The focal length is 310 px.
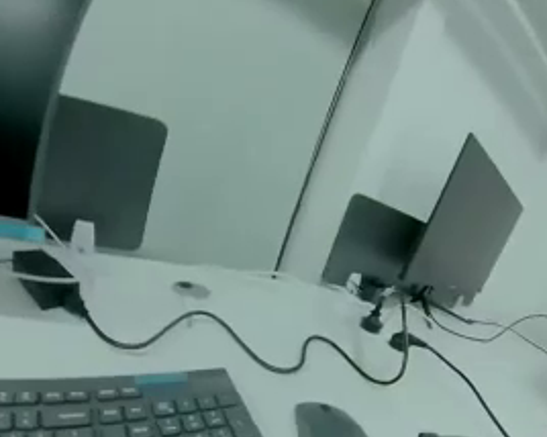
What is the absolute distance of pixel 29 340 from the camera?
10.54 inches

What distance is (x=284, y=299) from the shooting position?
606mm

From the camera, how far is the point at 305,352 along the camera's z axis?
39.8 centimetres

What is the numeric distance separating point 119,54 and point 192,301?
625 millimetres

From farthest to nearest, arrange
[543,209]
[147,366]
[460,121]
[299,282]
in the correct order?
[543,209] > [460,121] > [299,282] > [147,366]

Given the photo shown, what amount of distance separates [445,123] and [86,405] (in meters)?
1.086

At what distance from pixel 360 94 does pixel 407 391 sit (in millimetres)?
781

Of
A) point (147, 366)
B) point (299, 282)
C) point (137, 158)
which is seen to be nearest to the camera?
point (147, 366)

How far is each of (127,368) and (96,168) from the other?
358 millimetres

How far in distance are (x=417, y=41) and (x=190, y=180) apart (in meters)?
0.706

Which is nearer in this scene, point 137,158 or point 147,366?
point 147,366

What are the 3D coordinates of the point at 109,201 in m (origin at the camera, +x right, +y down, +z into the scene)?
(-0.286, -0.038, 0.526)

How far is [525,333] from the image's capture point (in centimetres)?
100.5

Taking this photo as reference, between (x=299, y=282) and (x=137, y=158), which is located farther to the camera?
(x=299, y=282)

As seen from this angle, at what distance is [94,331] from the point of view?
1.006ft

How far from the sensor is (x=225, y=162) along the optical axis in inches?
34.12

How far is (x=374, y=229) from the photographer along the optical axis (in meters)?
0.763

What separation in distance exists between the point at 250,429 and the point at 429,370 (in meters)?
0.394

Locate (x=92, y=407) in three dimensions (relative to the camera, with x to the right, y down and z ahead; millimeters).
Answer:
(-143, 135, 192)

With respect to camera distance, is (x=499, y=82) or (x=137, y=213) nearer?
(x=137, y=213)

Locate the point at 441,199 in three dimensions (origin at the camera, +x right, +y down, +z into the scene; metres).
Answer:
(0.360, -0.054, 0.616)

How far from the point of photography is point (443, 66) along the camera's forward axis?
2.773ft

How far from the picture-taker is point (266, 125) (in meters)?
0.886
